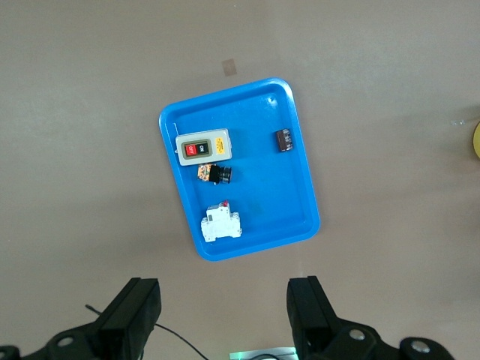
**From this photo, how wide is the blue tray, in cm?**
26.1 cm.

